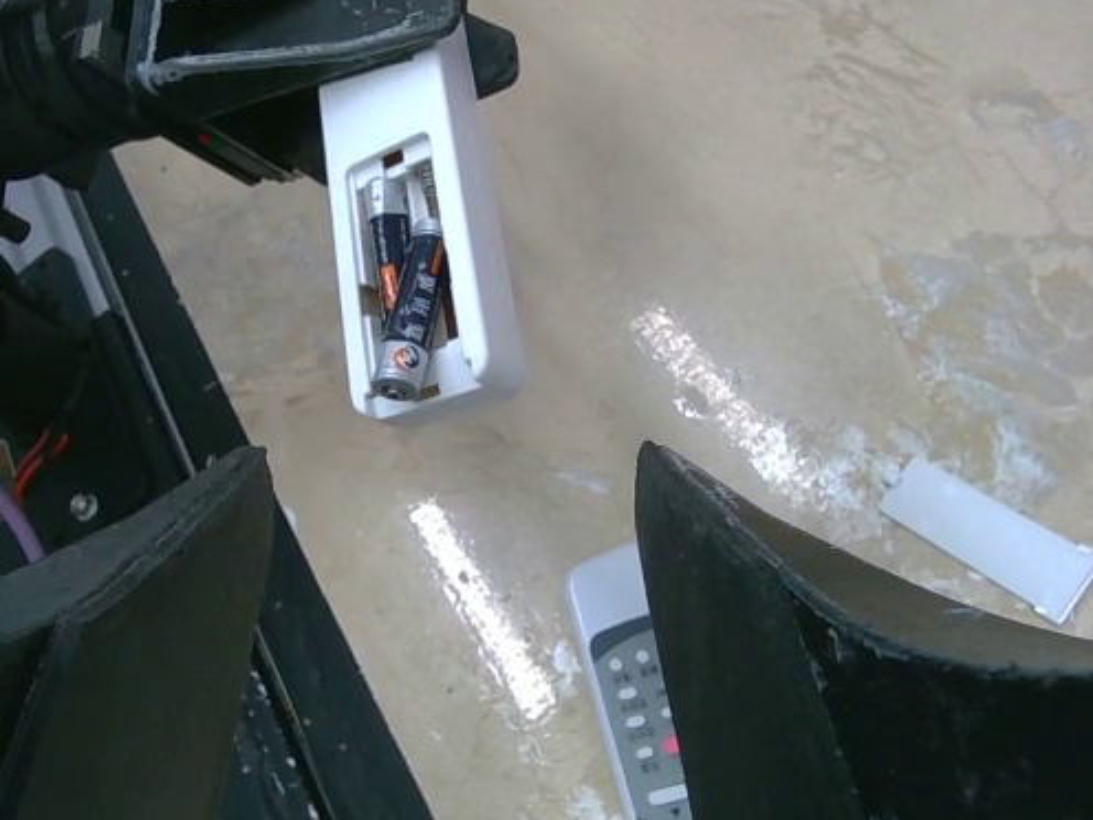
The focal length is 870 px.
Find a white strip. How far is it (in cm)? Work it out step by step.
Location: (961, 521)
Edges: (974, 567), (1005, 507)
Size in pixels = √((1005 − 974)² + (567 − 507)²) = 68 px
Real size ≈ 2.3 cm
Depth = focal length × real size / size in pixels = 870 × 2.3 / 68 = 29.4 cm
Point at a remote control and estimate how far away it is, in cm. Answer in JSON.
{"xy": [604, 587], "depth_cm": 31.2}
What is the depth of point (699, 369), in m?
0.346
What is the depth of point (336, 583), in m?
0.371
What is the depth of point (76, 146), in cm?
29.2
